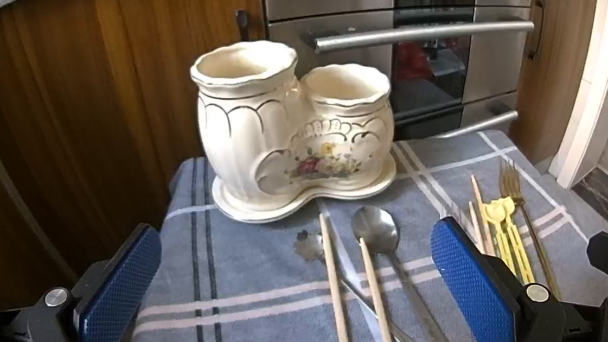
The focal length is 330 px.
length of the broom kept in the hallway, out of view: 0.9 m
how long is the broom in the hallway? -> the broom in the hallway is 0.9 m long.
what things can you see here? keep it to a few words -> ceramic pot, spoons, wooden sticks, fork, yellow utensils, cloth, oven
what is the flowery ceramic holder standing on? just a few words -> a checked cloth
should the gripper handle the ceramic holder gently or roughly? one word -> gently
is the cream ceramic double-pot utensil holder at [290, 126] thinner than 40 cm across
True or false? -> True.
